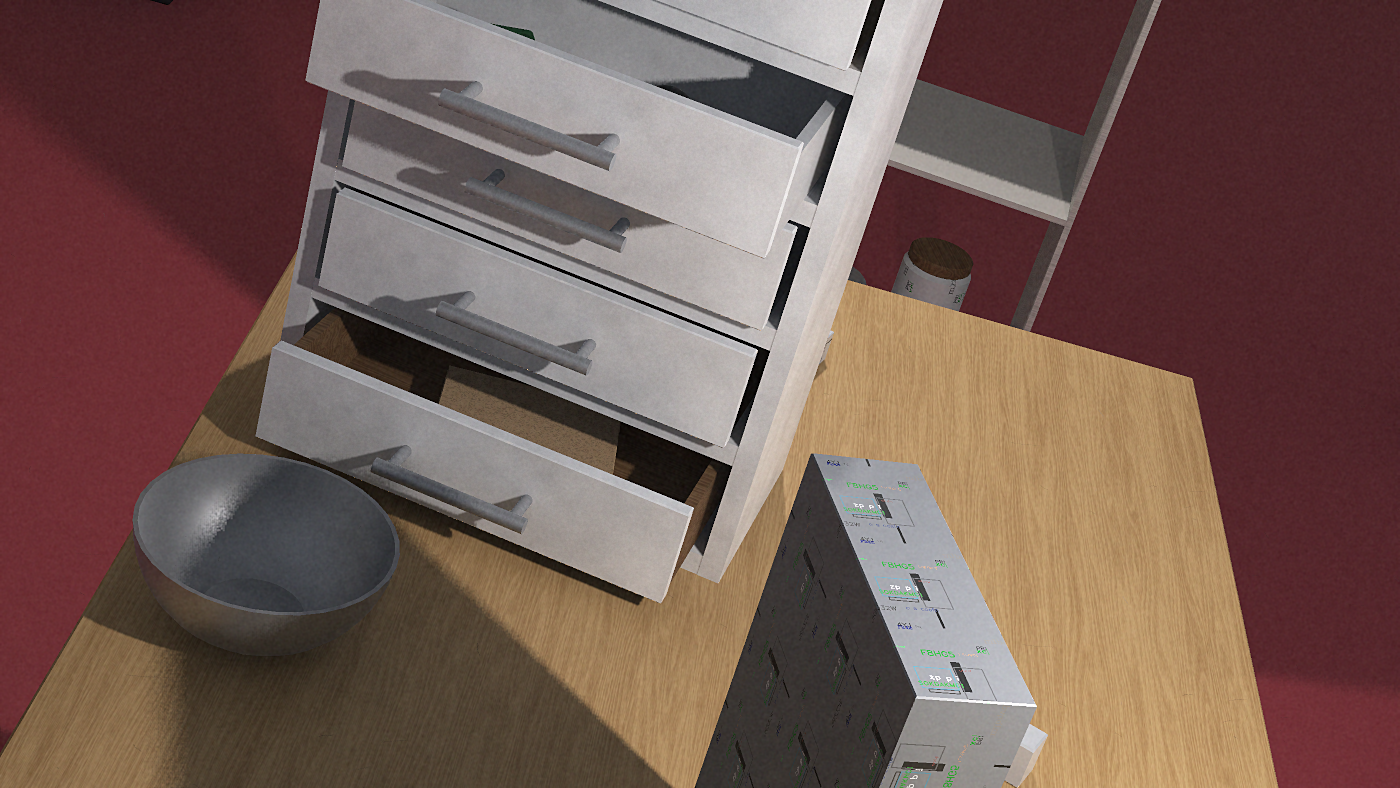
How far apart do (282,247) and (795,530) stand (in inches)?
80.08

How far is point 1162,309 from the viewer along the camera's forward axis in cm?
363.7

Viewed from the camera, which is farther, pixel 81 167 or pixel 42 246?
pixel 81 167

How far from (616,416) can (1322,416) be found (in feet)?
7.310

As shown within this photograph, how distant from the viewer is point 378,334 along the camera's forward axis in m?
1.646

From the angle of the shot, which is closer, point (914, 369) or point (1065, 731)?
point (1065, 731)

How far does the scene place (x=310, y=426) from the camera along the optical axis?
4.848 ft

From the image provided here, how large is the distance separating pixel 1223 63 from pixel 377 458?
3744 millimetres

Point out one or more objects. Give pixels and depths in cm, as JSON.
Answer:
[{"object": "bowl", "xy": [262, 551], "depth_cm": 139.9}]

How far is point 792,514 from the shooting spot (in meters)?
1.133

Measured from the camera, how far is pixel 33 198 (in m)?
2.972

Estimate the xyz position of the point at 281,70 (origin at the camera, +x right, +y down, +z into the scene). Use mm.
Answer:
(-682, -527, 3521)

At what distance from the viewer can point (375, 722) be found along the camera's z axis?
4.292 ft

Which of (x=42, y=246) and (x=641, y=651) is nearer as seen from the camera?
(x=641, y=651)

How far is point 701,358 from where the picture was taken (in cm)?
143.6

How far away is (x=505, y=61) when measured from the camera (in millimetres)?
1284

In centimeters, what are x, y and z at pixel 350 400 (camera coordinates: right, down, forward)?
(-23.6, 0.4, 145.9)

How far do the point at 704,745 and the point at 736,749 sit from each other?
0.653 ft
